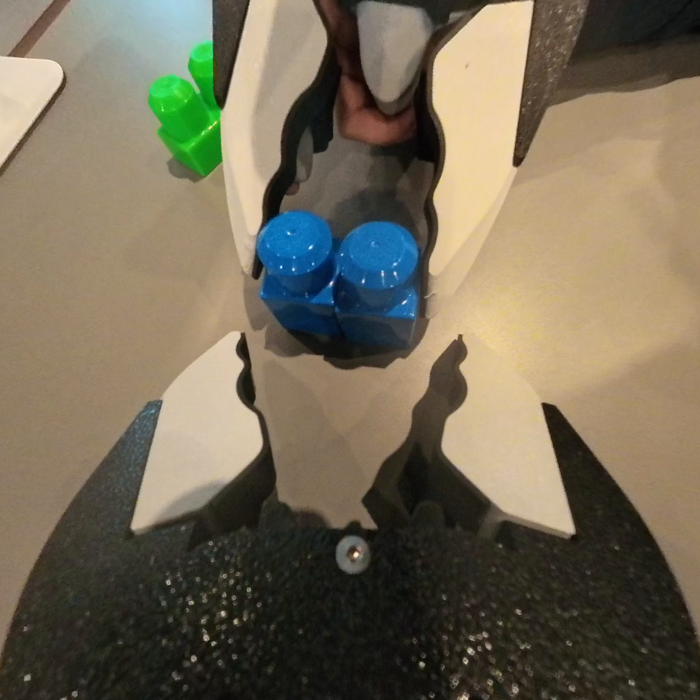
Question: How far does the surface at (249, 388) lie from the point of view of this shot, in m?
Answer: About 0.102 m.

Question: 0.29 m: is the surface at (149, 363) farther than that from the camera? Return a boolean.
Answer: false

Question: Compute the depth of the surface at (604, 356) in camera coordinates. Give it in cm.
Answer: Depth: 13.4 cm.

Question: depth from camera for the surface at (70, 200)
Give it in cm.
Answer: That's 20.1 cm.

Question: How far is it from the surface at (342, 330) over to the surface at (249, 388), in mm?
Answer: The distance is about 54 mm.

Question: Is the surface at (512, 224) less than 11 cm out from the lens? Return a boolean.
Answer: false

